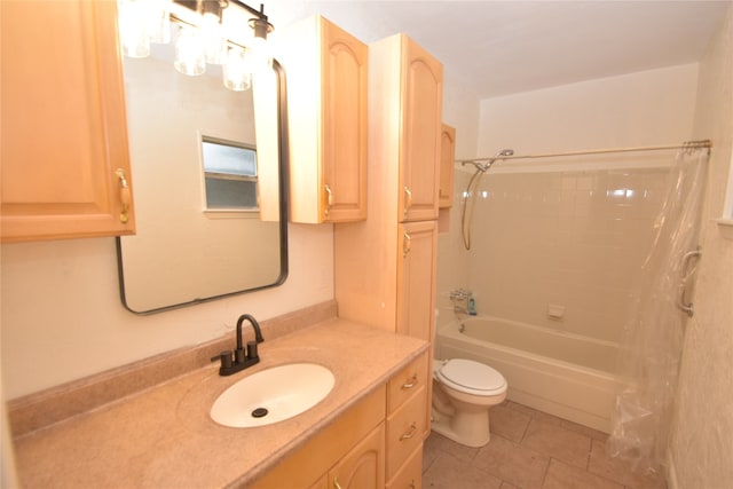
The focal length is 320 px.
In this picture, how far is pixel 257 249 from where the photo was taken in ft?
4.30

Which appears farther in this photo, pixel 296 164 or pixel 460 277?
pixel 460 277

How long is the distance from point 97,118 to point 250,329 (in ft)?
2.82

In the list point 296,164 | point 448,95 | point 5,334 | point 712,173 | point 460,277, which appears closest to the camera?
point 5,334

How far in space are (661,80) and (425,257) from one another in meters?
2.36

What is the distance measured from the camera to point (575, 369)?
7.14 ft

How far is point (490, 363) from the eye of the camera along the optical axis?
8.13ft

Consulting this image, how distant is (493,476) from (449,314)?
1272 millimetres

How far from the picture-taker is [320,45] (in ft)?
3.74

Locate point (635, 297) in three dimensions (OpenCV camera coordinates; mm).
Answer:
(1694, 332, 1991)

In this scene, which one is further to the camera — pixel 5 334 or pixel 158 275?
pixel 158 275

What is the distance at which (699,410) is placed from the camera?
1323 mm

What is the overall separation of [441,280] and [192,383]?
2.03m

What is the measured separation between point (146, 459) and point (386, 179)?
117 centimetres

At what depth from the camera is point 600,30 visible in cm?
187

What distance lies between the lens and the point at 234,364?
110 cm

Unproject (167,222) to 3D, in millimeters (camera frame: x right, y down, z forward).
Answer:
(-653, -72, 1037)

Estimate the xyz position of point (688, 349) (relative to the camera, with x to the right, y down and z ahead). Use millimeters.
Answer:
(1674, 547, 1639)

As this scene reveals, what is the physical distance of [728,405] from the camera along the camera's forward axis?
1031mm

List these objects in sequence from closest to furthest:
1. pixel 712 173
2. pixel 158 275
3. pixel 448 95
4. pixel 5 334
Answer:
pixel 5 334 → pixel 158 275 → pixel 712 173 → pixel 448 95

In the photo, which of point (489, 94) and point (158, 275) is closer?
point (158, 275)

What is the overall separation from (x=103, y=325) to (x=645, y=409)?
2.67 m

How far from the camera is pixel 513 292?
2.97m
